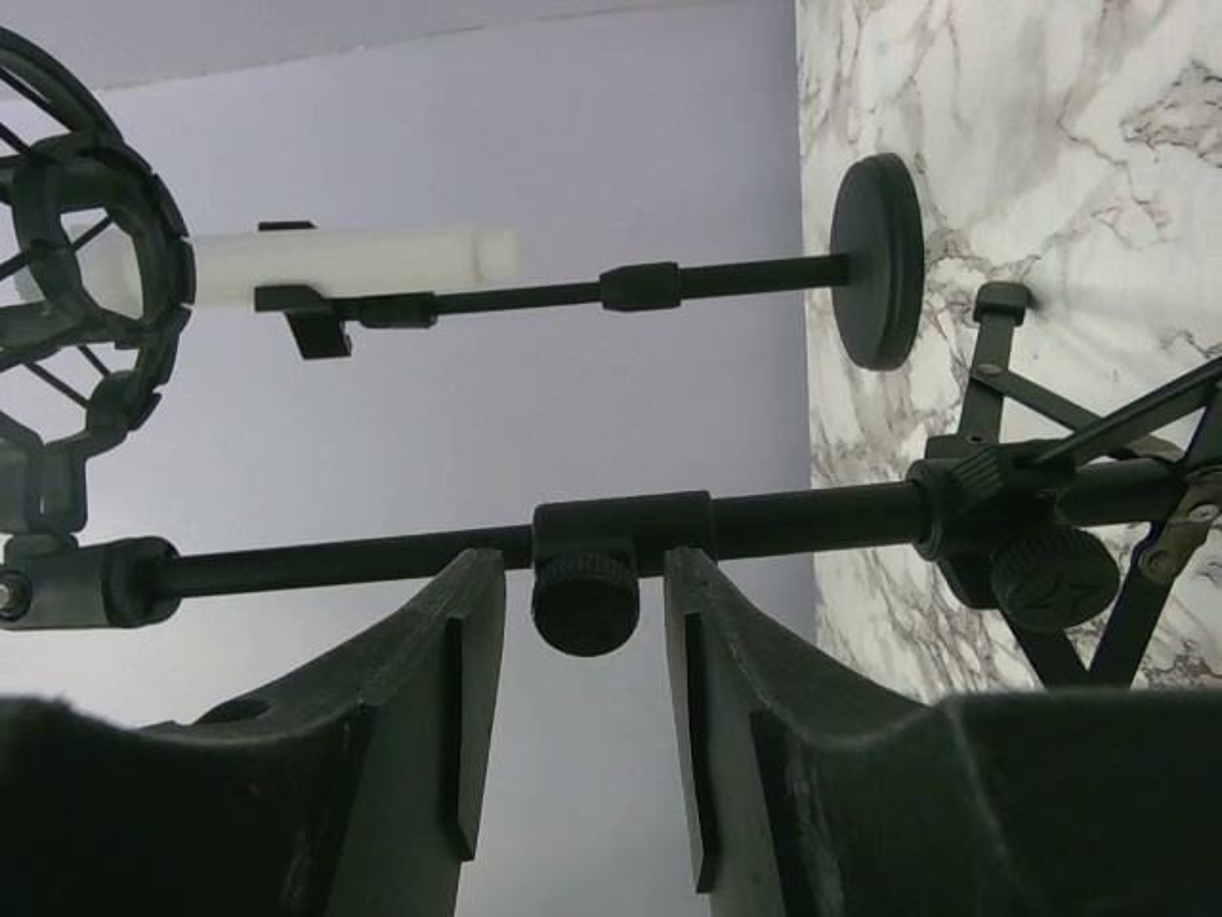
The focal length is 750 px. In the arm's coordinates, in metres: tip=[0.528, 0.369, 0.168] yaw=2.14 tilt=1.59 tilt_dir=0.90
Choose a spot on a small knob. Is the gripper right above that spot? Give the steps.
Small knob: pixel (1054, 574)
Going straight down, the gripper lands at: (600, 561)
Gap right in the image ≈ 0.000 m
Gap up in the image ≈ 0.004 m
Image right, in the arm's axes = (cos(yaw), sin(yaw)) = (cos(2.14), sin(2.14)) = (-0.539, 0.842)
Image up, in the arm's axes = (-sin(yaw), cos(yaw)) = (-0.842, -0.539)
Move = gap right × image right + gap up × image up = 0.000 × (-0.539, 0.842) + 0.004 × (-0.842, -0.539) = (-0.003, -0.002) m
New position = tip + move = (0.528, 0.369) + (-0.003, -0.002) = (0.525, 0.367) m
Distance to move = √((-0.003)² + (-0.002)²) = 0.004 m
Lined up (within 0.02 m)? 0.004 < 0.02, so yes
